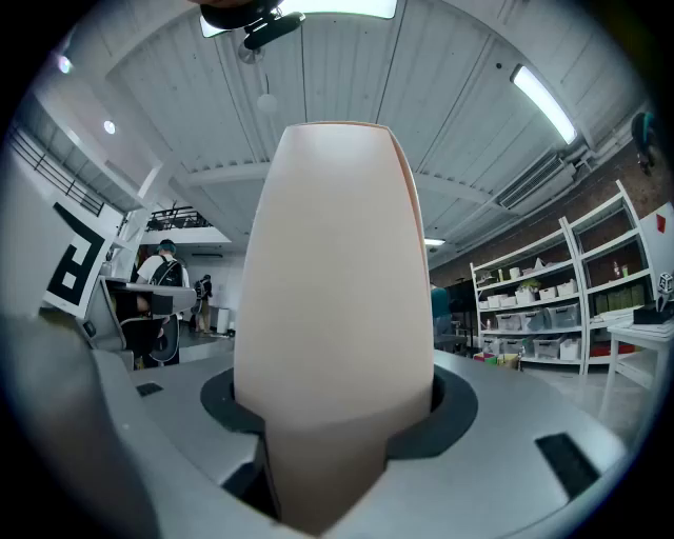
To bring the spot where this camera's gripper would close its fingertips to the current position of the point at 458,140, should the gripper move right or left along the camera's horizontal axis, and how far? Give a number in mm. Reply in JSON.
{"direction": "right", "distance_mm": 1441}

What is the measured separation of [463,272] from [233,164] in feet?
17.725

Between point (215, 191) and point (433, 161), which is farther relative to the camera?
point (215, 191)

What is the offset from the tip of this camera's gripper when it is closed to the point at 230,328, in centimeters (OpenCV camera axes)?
(-298.0, 172.7, 367.4)

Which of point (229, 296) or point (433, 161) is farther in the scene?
point (229, 296)

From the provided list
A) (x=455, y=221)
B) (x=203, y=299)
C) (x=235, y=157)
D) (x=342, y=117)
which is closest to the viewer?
(x=342, y=117)

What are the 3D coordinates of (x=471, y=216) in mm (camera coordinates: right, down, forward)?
(2463, -903, 2335)

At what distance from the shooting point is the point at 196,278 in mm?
4247

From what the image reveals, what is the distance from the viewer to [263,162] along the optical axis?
176.1cm

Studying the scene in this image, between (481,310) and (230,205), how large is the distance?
5.184 meters

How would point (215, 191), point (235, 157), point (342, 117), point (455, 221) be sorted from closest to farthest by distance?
point (342, 117)
point (235, 157)
point (215, 191)
point (455, 221)

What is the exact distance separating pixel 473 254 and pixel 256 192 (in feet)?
16.395

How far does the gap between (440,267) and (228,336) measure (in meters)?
6.427

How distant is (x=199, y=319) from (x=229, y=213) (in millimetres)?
3081

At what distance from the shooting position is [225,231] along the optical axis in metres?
3.118

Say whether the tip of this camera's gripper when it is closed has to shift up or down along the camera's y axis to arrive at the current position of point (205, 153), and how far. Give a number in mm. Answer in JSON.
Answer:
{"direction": "up", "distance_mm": 1527}

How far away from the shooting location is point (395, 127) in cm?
133.1

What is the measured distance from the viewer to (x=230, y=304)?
13.731 feet

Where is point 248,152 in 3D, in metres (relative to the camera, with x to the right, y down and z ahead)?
(-1.117, -1.425, 1.590)

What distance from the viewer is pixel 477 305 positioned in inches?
97.98

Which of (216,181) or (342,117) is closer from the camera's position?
(342,117)

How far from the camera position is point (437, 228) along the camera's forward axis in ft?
10.554

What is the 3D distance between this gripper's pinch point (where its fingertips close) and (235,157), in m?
2.490

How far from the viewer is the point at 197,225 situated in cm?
388.7

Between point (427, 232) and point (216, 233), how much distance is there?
533.6 centimetres

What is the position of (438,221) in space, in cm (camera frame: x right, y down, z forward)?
(213.3, -92.2, 294.3)

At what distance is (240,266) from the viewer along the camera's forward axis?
15.086ft
